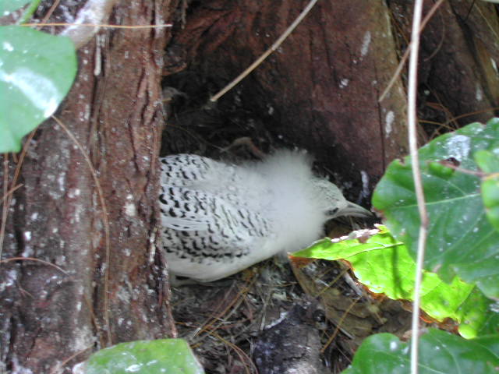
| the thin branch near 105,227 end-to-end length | 27.0 centimetres |
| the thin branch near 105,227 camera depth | 103.1 centimetres |
